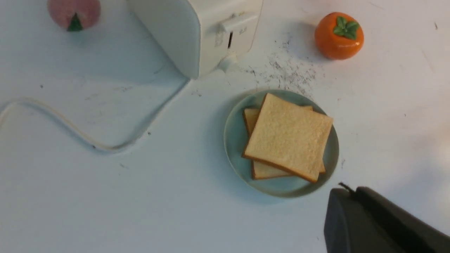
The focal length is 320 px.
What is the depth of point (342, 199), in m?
0.105
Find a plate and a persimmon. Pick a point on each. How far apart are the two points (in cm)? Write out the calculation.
Plate: pixel (289, 186), depth ≈ 48.4 cm
Persimmon: pixel (338, 34), depth ≈ 54.3 cm
Offset in the image plane ≈ 26.7 cm
Depth offset = 54.3 − 48.4 = 5.9 cm
Distance = √(offset in the image plane² + depth offset²) = √(26.7² + 5.9²) = 27.3 cm
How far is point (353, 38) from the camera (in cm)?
54.6
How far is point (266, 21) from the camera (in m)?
0.602
